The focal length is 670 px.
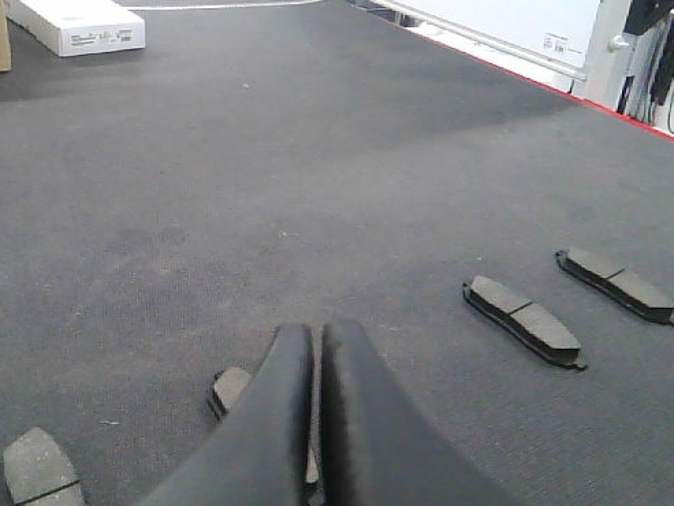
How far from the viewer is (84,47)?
1.002 m

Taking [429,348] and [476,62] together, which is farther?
[476,62]

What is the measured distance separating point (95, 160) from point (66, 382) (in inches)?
13.23

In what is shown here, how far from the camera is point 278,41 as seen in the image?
1182mm

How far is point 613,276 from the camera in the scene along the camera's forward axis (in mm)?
595

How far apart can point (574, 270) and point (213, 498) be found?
0.585 meters

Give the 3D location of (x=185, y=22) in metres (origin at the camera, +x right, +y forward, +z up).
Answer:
(-0.287, 1.237, 0.434)

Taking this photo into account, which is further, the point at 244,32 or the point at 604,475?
the point at 244,32

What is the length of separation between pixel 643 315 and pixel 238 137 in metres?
0.474

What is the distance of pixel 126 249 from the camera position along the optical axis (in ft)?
1.892

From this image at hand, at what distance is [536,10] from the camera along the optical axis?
112.3cm

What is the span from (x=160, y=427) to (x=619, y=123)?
79.7 cm

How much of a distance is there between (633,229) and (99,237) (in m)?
0.521

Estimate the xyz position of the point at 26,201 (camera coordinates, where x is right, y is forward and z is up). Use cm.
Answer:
(-29.2, 62.6, 4.8)

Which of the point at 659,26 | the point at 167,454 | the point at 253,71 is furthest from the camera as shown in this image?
the point at 659,26

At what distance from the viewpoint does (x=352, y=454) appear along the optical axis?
8.8 centimetres

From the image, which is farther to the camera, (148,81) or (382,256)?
(148,81)

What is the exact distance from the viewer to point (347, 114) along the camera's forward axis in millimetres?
907

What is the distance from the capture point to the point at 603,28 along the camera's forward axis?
102.1cm

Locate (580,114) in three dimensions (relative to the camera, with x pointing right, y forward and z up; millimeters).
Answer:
(355, 990, 204)

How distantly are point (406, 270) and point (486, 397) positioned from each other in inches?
5.97

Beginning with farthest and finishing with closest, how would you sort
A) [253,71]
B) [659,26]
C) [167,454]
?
1. [659,26]
2. [253,71]
3. [167,454]

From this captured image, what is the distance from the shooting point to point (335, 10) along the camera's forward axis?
56.29 inches
